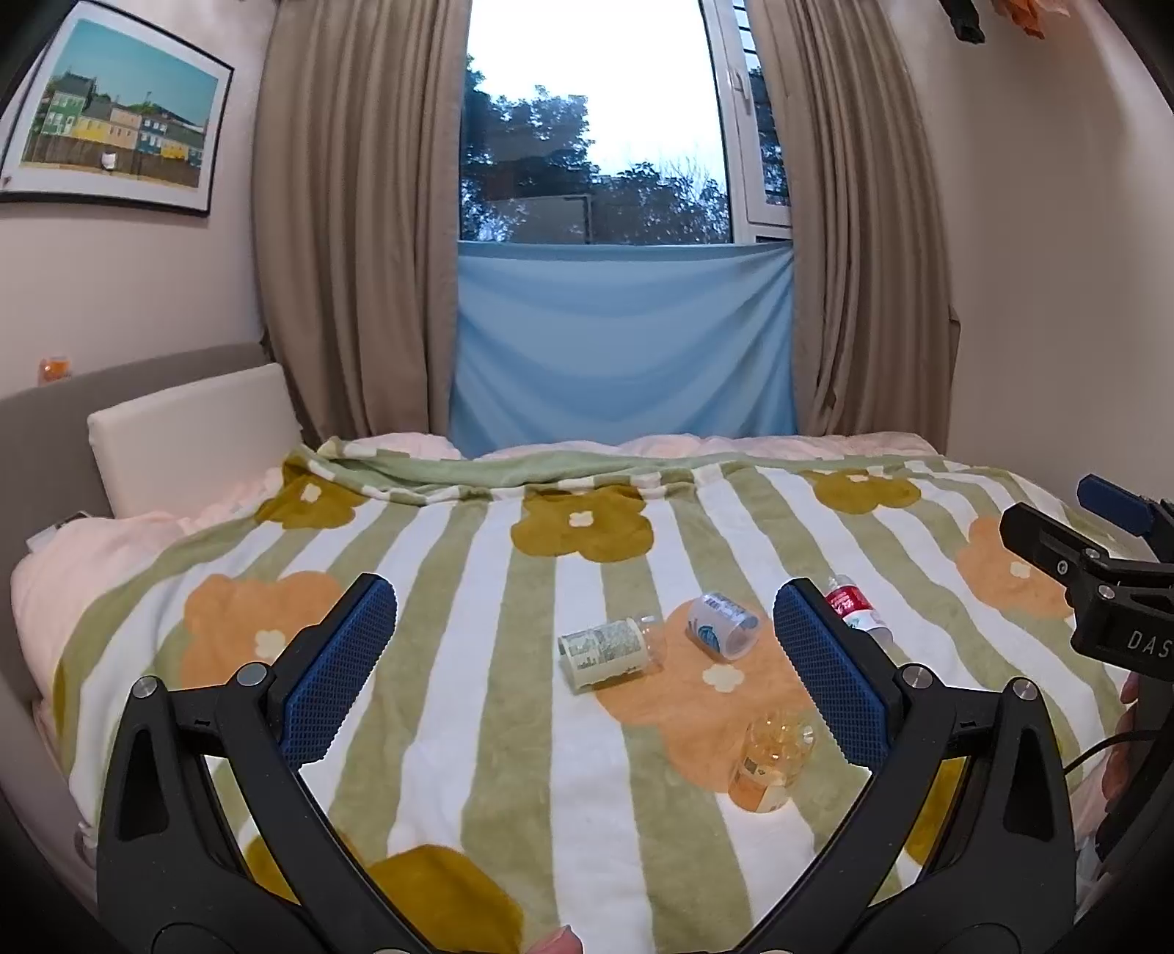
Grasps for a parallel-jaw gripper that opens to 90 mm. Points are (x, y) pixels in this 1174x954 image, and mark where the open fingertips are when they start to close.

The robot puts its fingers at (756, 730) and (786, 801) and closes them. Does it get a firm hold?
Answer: No

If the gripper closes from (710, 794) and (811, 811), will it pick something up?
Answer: No

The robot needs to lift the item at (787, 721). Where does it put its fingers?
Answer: [[732, 742], [821, 759]]

